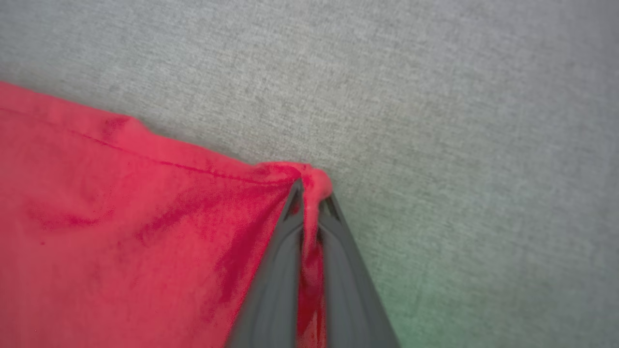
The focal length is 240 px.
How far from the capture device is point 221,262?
89 millimetres

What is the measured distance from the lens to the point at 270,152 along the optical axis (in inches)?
3.93

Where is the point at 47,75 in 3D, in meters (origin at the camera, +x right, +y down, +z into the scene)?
(-0.130, -0.047, 0.111)

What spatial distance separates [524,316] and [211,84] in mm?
163

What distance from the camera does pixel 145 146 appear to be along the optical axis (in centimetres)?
9.6

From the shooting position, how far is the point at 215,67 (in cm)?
10.7

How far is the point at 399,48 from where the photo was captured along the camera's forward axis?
0.348 feet

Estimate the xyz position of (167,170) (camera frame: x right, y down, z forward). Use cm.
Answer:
(-5.6, 0.0, 9.4)

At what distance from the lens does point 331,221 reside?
76 millimetres

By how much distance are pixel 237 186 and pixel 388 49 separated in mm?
89

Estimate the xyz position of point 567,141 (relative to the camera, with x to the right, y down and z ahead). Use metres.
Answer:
(0.114, -0.012, 0.098)

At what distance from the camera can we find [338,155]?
99 millimetres

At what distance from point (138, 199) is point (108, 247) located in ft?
0.073

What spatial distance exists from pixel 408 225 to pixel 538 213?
0.182 ft

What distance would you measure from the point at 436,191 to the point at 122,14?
170mm

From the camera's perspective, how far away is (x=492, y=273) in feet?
0.300

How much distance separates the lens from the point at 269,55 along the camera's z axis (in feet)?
0.350

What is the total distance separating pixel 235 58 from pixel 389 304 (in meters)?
0.122
